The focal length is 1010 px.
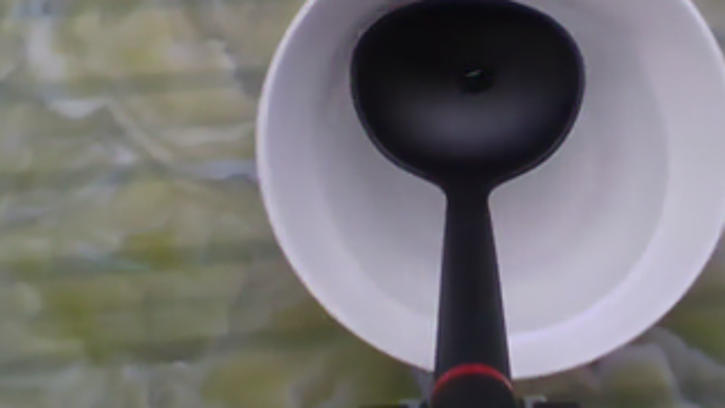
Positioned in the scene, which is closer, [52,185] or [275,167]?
[275,167]

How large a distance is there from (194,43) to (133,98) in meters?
0.04

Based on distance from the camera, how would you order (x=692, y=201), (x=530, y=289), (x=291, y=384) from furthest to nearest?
(x=291, y=384)
(x=530, y=289)
(x=692, y=201)

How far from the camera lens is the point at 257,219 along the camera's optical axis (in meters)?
0.47

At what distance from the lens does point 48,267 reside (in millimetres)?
473

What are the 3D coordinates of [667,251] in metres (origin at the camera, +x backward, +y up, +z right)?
(-0.398, -0.019, 0.122)

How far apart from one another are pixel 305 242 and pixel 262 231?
0.08 meters

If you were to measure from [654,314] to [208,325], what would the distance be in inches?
7.83

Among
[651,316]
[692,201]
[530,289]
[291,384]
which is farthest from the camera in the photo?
[291,384]

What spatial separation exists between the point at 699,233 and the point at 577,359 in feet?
0.23

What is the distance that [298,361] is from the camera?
45.9cm

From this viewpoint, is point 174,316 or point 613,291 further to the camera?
point 174,316

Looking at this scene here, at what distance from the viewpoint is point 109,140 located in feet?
1.56

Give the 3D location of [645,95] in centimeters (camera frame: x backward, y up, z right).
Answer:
(-42.2, 4.6, 12.0)

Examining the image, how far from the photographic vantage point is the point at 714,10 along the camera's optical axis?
461 millimetres

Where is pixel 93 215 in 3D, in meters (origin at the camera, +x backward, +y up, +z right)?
(-0.474, -0.004, -0.118)

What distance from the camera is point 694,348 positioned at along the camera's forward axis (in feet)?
1.46

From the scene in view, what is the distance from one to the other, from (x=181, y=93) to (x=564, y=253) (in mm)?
188

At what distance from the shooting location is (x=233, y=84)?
47.5 cm

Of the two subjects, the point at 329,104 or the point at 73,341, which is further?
the point at 73,341

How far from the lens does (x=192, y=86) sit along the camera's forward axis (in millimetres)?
477

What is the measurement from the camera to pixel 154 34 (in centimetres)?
48.1

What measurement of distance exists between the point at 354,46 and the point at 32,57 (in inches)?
6.71
